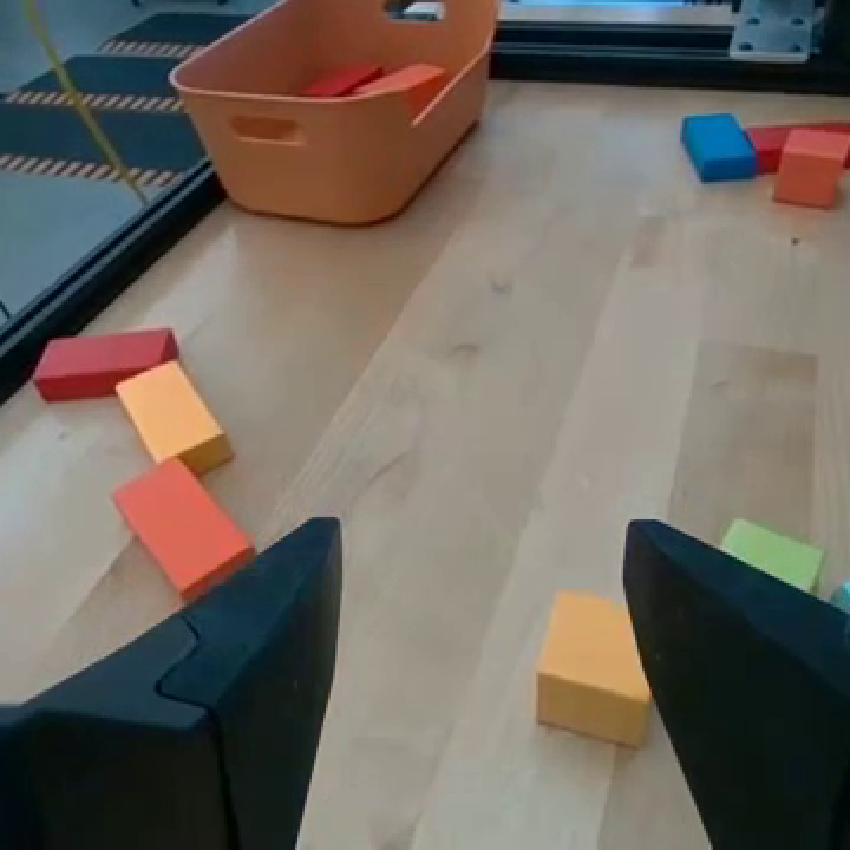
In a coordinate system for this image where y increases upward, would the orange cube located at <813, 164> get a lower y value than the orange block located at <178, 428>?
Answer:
No.
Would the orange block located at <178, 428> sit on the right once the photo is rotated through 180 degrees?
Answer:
Yes.
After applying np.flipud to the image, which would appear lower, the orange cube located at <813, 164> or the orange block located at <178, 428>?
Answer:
The orange cube.
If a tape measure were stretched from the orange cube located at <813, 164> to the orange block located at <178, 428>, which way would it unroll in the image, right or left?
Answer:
Left.
